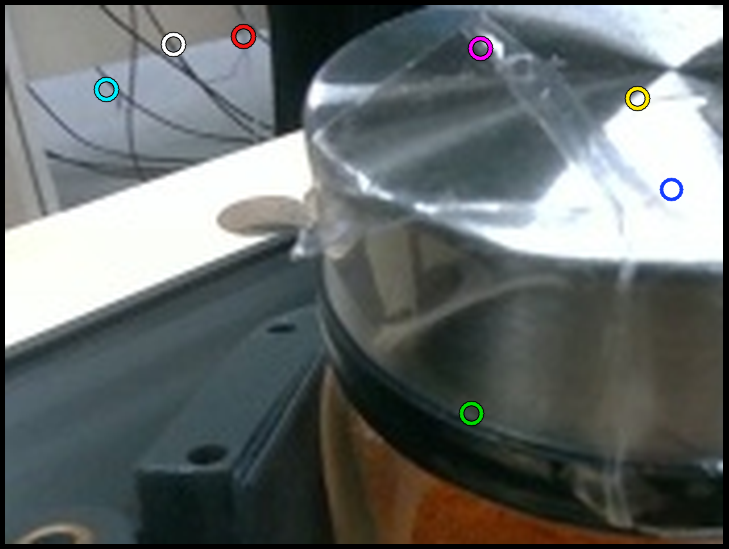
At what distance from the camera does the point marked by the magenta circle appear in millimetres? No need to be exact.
The camera depth at the point marked by the magenta circle is 86 mm.
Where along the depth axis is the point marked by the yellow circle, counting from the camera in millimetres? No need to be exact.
The depth of the point marked by the yellow circle is 72 mm.
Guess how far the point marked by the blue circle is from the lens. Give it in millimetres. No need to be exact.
From the look of it, the point marked by the blue circle is 59 mm from the camera.
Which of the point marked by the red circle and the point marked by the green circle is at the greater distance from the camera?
Given the point marked by the red circle and the point marked by the green circle, the farther one from the lens is the point marked by the red circle.
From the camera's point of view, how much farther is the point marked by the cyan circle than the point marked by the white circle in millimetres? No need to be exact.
The depth of the point marked by the cyan circle minus the depth of the point marked by the white circle comes out to 438 mm.
